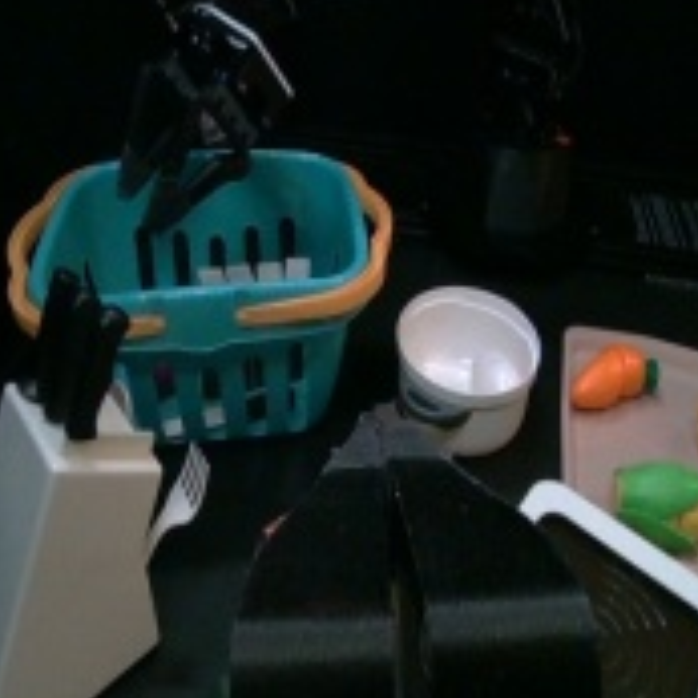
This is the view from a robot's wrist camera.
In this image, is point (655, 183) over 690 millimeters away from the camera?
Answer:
yes
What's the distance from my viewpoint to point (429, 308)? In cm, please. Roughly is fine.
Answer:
approx. 61 centimeters
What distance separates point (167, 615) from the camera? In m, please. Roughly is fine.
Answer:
approx. 0.45 meters
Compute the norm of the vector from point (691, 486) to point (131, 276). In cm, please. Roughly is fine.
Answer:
approx. 54 centimeters
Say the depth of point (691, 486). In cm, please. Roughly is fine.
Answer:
approx. 49 centimeters
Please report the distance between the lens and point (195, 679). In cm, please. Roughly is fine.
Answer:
approx. 42 centimeters
